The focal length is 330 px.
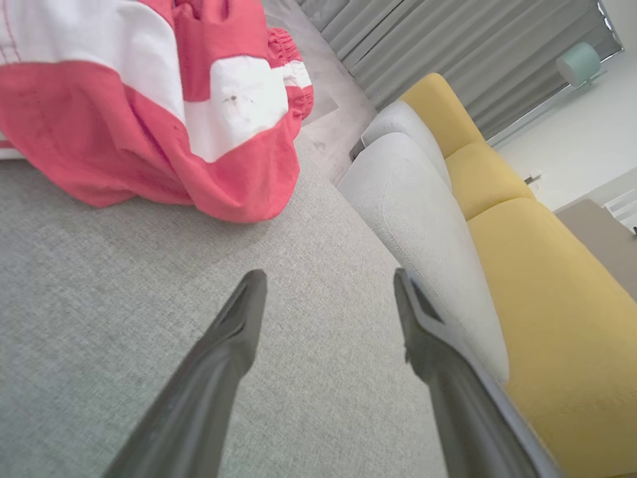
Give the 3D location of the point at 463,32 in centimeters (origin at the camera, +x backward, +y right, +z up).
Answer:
(-297.7, 133.5, 190.0)

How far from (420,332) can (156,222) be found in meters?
0.15

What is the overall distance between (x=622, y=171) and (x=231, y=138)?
7.023 feet

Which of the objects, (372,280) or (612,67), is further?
(612,67)

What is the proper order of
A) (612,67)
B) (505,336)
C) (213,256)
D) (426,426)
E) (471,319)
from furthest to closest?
1. (612,67)
2. (505,336)
3. (471,319)
4. (426,426)
5. (213,256)

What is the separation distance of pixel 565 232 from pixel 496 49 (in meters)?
2.60

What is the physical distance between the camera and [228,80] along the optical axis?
6.51 inches

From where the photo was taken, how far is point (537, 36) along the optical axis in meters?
2.86

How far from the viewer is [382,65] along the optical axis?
324.2 cm

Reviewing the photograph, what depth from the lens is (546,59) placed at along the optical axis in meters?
2.92

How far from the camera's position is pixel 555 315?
2.822ft

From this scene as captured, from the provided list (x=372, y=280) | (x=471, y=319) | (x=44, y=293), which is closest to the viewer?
(x=44, y=293)

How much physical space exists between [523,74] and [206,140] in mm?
3787

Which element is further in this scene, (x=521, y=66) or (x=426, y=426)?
(x=521, y=66)

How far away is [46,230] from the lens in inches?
5.50

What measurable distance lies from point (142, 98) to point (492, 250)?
1.40 m

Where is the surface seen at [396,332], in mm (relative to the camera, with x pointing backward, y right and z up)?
(-308, 75, -91)

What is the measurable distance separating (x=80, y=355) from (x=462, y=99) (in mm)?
3726

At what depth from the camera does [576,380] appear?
2.274 feet

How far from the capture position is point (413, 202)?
2.606ft

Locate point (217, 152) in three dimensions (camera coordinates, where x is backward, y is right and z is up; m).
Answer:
(-0.169, -0.051, 0.044)

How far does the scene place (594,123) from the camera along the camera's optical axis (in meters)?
2.12

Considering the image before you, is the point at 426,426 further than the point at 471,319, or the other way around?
the point at 471,319
